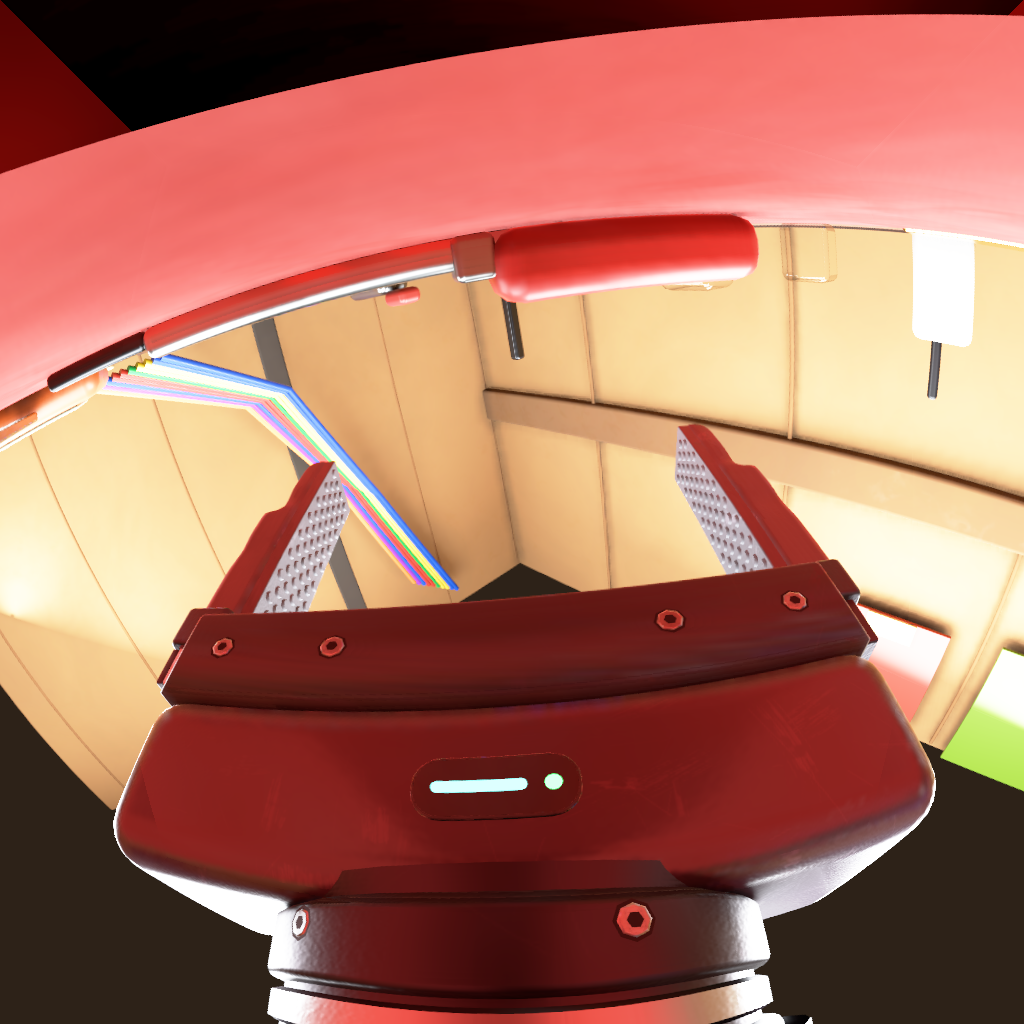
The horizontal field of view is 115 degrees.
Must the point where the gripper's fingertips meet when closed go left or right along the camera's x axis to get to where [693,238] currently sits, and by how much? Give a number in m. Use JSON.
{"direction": "right", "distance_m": 0.044}

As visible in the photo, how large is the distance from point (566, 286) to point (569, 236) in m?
0.012

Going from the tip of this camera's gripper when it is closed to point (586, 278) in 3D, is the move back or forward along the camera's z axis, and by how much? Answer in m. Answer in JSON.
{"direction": "back", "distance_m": 0.058}

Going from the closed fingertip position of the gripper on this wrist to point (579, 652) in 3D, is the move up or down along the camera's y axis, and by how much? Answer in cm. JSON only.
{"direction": "down", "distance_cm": 3.3}

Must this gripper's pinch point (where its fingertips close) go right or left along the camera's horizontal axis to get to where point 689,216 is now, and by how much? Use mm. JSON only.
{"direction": "right", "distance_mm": 45}

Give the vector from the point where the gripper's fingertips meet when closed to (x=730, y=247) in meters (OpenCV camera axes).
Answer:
(0.055, -0.051, -0.057)

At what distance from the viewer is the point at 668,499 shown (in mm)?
1228

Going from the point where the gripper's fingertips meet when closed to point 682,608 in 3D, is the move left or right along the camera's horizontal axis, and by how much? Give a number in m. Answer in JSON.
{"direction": "right", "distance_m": 0.027}

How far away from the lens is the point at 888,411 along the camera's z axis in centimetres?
72.7

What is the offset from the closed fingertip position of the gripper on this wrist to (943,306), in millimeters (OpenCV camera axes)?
(344, -149, 117)

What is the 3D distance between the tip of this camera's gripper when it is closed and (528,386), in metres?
1.319

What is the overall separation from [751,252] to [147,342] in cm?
14.8

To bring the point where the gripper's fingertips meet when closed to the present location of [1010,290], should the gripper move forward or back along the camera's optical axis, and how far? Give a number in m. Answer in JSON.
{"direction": "forward", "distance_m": 0.301}

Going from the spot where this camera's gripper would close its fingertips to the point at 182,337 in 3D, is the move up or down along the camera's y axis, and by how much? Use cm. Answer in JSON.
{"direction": "up", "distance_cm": 2.6}

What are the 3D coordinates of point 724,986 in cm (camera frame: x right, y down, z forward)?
(1.9, 4.3, 2.9)

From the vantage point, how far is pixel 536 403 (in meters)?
1.404

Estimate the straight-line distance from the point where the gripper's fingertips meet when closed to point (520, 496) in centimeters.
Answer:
153.9

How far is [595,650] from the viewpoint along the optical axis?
0.068 m

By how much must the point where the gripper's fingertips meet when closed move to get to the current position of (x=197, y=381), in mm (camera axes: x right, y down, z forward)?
(-543, -212, 586)

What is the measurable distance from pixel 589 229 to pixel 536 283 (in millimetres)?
18
